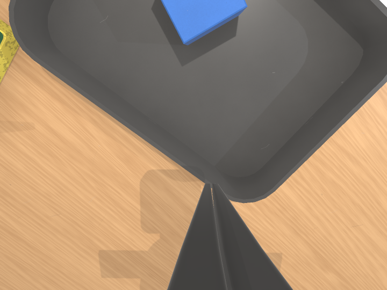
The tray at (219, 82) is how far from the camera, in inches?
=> 9.2 in.
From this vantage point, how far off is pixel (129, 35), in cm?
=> 22.4 cm.
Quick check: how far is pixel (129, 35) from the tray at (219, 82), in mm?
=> 86 mm.
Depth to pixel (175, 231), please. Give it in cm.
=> 29.3 cm.
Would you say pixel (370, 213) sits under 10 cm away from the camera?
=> No.
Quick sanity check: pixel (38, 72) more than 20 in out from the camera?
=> No.
